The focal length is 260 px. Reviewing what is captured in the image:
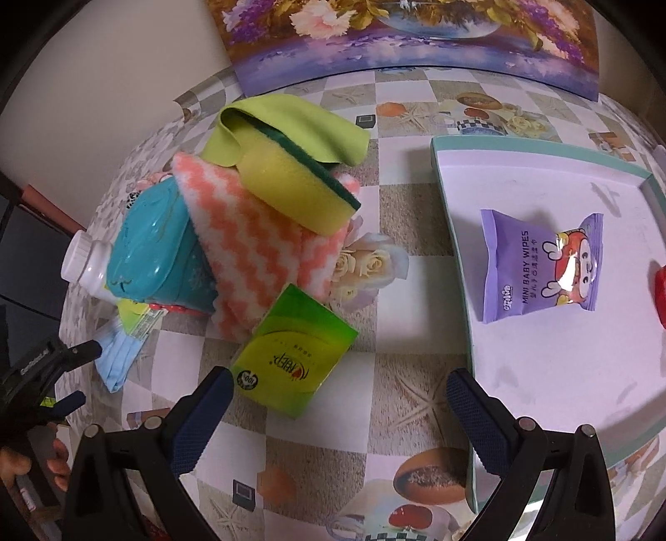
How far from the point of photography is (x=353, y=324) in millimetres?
154

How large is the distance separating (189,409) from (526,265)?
0.163 m

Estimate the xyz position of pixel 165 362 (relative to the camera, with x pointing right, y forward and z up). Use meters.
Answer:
(-0.154, 0.185, -0.062)

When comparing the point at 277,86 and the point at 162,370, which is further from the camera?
the point at 277,86

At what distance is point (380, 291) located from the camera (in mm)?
156

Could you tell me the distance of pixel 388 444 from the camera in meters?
0.126

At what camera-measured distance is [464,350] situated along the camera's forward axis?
0.430 ft

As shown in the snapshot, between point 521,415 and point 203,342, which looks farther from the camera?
point 203,342

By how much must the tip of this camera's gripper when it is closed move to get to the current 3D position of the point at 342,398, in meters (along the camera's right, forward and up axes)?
(0.002, 0.012, -0.025)

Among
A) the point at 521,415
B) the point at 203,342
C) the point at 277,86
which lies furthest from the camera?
the point at 277,86

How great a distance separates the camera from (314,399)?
0.145 metres

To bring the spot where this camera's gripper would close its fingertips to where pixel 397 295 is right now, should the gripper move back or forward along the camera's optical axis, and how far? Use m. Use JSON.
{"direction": "forward", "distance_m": 0.023}

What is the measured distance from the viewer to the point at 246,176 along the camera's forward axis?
0.103 metres

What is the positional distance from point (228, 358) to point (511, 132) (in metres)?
0.316

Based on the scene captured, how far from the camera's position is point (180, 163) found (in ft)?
0.340

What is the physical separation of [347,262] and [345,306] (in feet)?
0.098

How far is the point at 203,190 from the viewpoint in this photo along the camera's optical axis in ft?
0.362

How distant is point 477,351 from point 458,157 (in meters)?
0.138

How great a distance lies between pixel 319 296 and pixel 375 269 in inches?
1.54

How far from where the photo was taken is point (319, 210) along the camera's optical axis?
12.6 centimetres

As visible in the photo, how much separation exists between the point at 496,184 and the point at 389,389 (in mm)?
164

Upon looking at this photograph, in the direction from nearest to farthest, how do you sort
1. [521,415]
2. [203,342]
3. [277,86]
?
1. [521,415]
2. [203,342]
3. [277,86]

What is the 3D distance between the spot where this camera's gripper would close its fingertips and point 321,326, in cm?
2.1

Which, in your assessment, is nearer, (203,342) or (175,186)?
(175,186)

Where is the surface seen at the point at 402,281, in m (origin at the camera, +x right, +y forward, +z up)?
(0.040, 0.154, 0.007)

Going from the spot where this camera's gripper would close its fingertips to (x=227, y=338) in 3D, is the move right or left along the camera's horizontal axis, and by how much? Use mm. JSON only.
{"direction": "left", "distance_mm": 73}

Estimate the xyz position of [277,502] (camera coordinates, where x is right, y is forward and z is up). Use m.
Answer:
(-0.041, 0.127, -0.142)
